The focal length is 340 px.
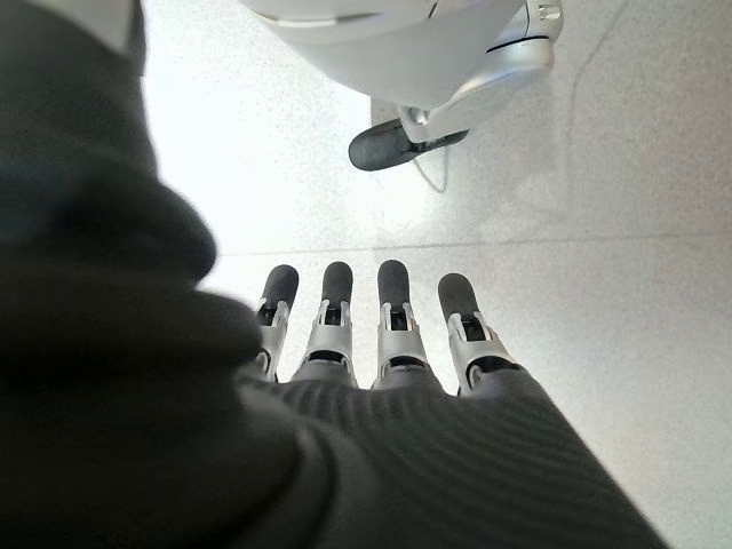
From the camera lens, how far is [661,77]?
40.0 cm

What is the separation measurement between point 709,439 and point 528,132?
0.568m

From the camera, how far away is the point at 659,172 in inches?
16.95

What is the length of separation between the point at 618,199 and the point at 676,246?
105mm

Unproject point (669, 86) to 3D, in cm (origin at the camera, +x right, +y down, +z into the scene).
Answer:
(40.4, -23.3, 40.1)

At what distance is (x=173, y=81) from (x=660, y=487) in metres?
1.019

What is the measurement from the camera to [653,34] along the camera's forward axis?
1.269ft

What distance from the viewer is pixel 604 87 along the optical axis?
16.27 inches

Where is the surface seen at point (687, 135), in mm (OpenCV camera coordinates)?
(437, -177, 412)

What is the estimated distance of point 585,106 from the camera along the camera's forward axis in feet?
1.386

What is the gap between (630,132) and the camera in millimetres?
423

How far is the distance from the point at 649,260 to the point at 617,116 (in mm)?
198

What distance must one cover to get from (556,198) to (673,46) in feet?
0.688

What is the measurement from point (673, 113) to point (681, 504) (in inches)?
25.00

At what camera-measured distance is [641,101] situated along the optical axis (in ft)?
1.351

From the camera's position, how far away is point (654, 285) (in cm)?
46.8

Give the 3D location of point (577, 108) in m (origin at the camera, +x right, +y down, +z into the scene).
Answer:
(0.300, -0.213, 0.424)

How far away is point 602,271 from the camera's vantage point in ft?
1.554
